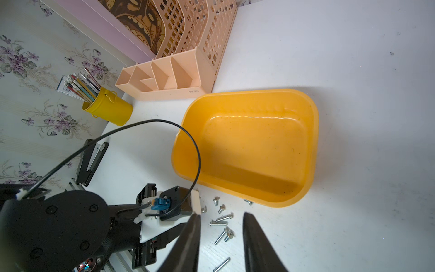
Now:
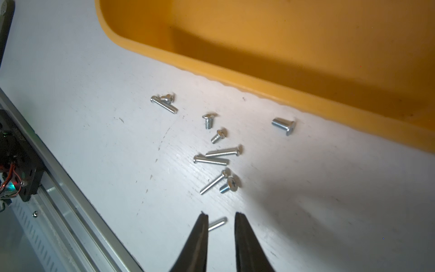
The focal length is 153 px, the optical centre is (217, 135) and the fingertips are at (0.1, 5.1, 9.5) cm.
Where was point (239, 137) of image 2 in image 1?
[231, 208]
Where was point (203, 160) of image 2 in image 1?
[214, 223]
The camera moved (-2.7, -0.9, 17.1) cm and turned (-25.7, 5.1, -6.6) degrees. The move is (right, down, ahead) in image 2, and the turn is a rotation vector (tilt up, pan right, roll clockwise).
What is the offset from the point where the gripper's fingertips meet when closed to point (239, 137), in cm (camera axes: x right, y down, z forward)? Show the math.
Same point in image 1: (231, 208)
Lens distortion: small
With the camera's turn undone = (231, 208) rotated by (25.7, -5.1, 6.6) degrees = (213, 135)
Disparity in x = 213 - 239 = -26 px
Pixels from centre = 213 - 217 = -4 px
Depth = (focal length * move right - pixels from centre * move ahead) / disparity = (153 * (-2.7) - (-4) * 17.1) / (-26) = (-413.1 - (-68.4)) / (-26) = -344.7 / (-26) = 13.3 cm
Right of the camera = (x - centre x) * depth / focal length = (239 - 217) * 13.3 / 153 = 1.9 cm
Down from the camera = (y - centre y) * depth / focal length = (137 - 135) * 13.3 / 153 = 0.2 cm
Offset = (right, down, depth) - fingertips = (1.9, 0.2, 13.3) - (0.1, 5.1, 9.5) = (1.8, -4.9, 3.8) cm
If I closed now, would that point be between the fingertips? no
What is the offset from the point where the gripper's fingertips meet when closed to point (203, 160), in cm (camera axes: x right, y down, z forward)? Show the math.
Same point in image 1: (214, 223)
Lens distortion: small, but non-square pixels can throw off triangulation
Estimated depth ≈ 14.2 cm
Right of the camera = (x - centre x) * depth / focal length = (203 - 217) * 14.2 / 153 = -1.3 cm
Down from the camera = (y - centre y) * depth / focal length = (160 - 135) * 14.2 / 153 = 2.3 cm
Offset = (right, down, depth) - fingertips = (-1.3, 2.3, 14.2) - (0.1, 5.1, 9.5) = (-1.4, -2.8, 4.7) cm
If I closed now, would that point be between the fingertips? no
